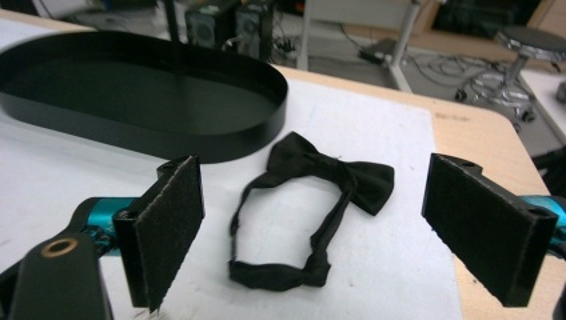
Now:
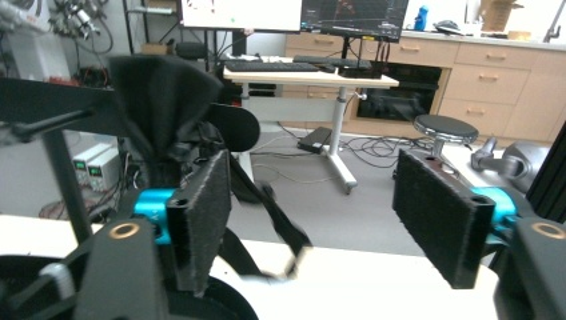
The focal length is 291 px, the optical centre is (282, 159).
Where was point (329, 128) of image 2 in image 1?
[395, 39]
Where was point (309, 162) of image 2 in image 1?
[367, 72]
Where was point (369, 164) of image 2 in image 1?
[432, 82]
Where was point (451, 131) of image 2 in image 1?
[541, 45]
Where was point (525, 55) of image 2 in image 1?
out of view
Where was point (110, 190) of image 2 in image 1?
hidden
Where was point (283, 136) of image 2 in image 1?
[345, 44]
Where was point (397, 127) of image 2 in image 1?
[476, 45]
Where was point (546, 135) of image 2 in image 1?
out of view
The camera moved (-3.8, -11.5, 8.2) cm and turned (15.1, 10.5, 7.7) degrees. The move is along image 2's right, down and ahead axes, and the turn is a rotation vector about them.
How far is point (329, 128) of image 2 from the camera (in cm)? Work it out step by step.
In image 1: (395, 39)
Lens distortion: small
Without the rotation = (395, 39) rotated by (-15.1, -10.5, -7.7) degrees = (321, 116)
Shift in y = 116 − 128 = -12 px
Pixels from centre = 116 − 159 = -43 px
Depth = (focal length × move down − pixels from centre × move ahead) ÷ shift = (291 × (-11.5) − (-43) × 8.2) ÷ (-12) = (-3346.5 − (-352.6)) ÷ (-12) = -2993.9 ÷ (-12) = 249.5 cm
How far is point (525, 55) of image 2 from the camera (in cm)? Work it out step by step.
In image 1: out of view, so can't triangulate
Depth ≈ 209.9 cm
